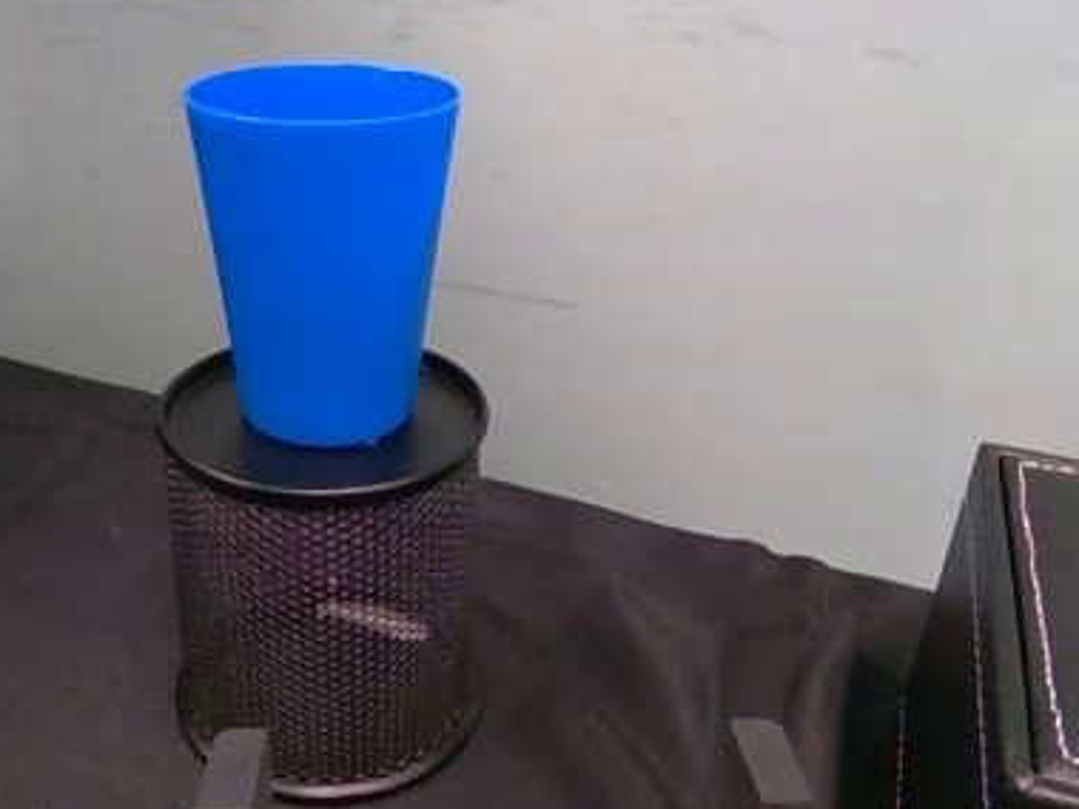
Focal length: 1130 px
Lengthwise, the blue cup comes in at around 10cm.
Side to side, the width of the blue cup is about 5cm.
